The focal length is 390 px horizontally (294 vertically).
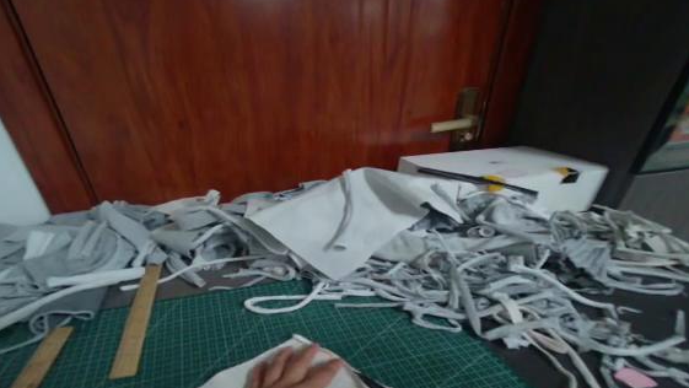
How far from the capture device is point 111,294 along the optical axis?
1.660ft

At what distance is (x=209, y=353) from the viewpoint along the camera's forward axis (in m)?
0.402

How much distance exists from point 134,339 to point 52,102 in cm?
56.8

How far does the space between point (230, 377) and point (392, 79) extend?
2.594ft

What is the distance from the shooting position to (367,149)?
0.931m

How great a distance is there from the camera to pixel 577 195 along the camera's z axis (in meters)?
0.813

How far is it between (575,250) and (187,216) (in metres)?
0.613

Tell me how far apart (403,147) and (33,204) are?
0.808 meters

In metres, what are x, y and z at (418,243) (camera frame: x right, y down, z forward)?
(0.104, 0.098, 0.564)

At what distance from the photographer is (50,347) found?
395 mm

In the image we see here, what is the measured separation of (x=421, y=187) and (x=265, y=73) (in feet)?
1.457

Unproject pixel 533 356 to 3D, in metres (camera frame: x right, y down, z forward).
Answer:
(0.205, 0.239, 0.424)

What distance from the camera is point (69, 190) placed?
2.352 feet

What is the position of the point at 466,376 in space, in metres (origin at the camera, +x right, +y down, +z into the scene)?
(0.126, 0.252, 0.391)

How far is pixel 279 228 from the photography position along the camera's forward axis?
52.2 cm

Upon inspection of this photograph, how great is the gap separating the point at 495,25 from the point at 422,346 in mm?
859

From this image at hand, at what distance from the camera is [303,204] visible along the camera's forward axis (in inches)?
22.12

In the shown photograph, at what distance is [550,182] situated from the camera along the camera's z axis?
30.77 inches
